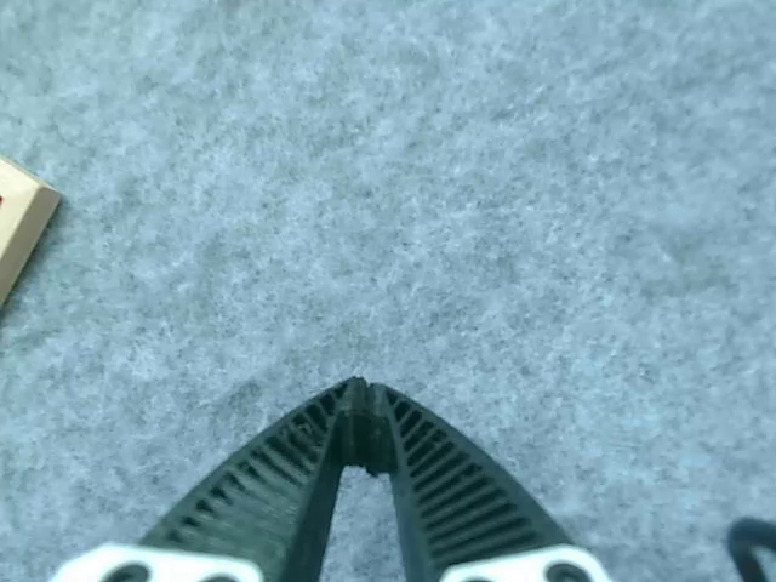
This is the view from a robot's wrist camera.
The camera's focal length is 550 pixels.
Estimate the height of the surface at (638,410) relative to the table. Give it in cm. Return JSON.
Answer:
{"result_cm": 0.0}
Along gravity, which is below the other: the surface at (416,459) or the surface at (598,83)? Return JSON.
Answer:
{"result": "surface at (598,83)"}
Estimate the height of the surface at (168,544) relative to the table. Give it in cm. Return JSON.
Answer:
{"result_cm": 6.1}
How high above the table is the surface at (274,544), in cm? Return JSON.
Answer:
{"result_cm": 5.7}
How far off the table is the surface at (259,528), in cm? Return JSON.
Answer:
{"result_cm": 5.5}
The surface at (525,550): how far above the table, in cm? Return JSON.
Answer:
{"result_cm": 5.0}
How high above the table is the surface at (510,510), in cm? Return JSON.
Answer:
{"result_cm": 4.2}
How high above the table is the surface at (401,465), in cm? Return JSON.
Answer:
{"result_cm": 3.6}
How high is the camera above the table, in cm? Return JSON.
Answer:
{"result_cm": 13.5}
